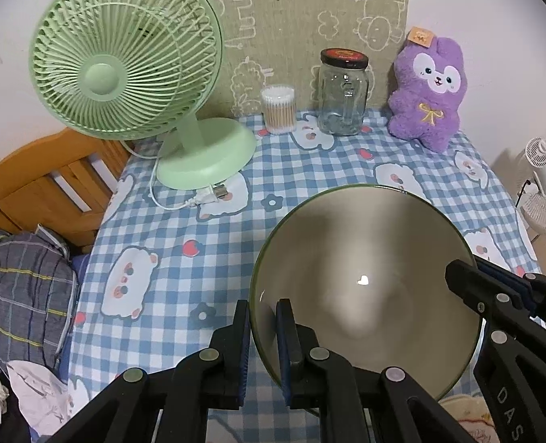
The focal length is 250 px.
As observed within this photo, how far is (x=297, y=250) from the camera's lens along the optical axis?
0.136m

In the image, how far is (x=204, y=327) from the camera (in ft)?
0.755

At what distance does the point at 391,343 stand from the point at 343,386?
0.313 feet

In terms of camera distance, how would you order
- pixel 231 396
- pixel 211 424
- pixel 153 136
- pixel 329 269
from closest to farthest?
pixel 231 396 → pixel 329 269 → pixel 211 424 → pixel 153 136

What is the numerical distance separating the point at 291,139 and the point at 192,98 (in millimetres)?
201

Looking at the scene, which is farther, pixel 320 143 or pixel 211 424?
pixel 320 143

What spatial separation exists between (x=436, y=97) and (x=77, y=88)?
18.59 inches

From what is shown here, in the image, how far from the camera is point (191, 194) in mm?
342

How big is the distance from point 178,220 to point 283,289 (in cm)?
22.9

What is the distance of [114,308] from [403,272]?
303 mm

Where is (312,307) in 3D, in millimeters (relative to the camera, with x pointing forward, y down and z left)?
(139, 50, -24)

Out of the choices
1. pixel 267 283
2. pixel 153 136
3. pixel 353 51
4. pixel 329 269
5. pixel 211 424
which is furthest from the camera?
pixel 153 136

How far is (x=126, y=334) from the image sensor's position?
225mm

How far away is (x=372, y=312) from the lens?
14.5cm

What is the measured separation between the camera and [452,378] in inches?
3.21

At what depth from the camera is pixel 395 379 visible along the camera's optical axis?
5.9 centimetres

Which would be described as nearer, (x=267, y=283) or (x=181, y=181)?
(x=267, y=283)

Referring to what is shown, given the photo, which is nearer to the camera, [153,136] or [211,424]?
[211,424]

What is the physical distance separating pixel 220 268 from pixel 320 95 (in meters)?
0.297

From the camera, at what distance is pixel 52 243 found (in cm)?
59.0

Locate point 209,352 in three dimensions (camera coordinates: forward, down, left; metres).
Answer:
(0.074, 0.044, 0.021)

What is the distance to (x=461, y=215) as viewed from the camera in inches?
11.21

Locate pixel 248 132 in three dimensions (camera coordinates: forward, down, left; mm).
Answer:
(389, -147, 40)
